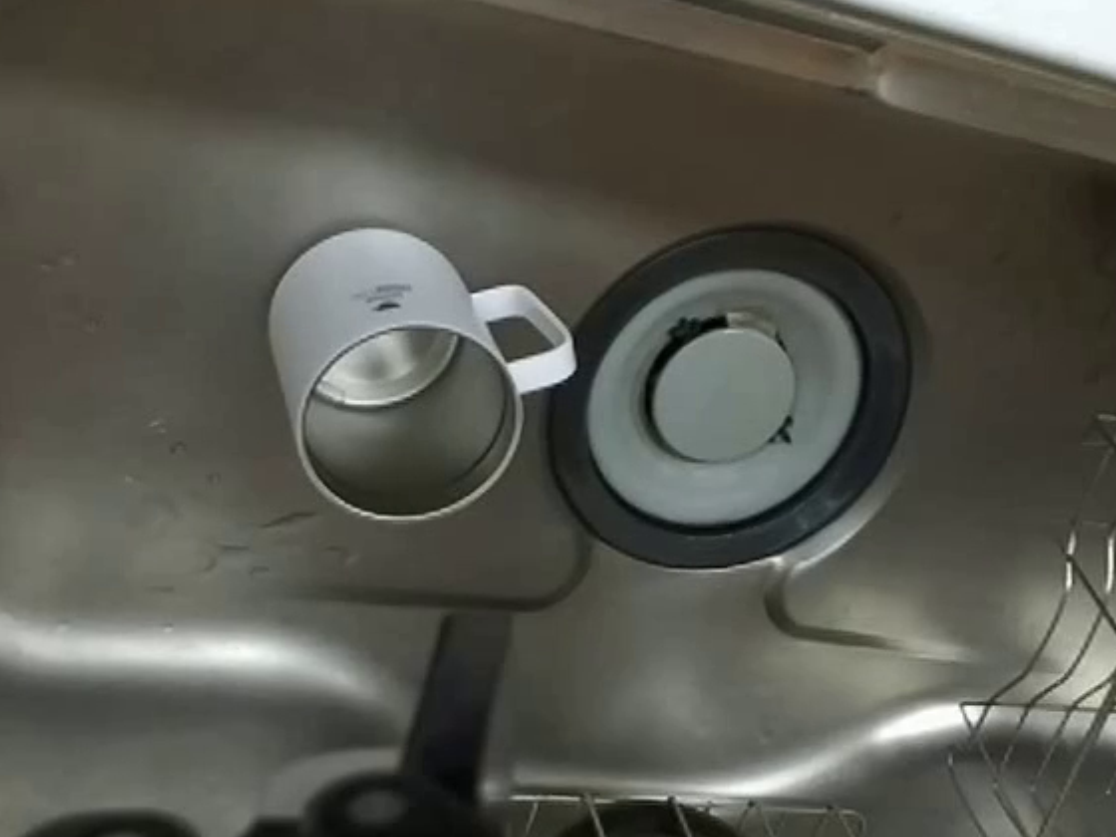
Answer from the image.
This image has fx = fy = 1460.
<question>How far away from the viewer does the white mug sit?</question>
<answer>635mm.</answer>
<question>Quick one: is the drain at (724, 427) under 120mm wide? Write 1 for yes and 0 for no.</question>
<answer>0</answer>
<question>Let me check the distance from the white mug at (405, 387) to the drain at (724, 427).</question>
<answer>177mm.</answer>
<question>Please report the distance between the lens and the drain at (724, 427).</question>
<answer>736mm.</answer>
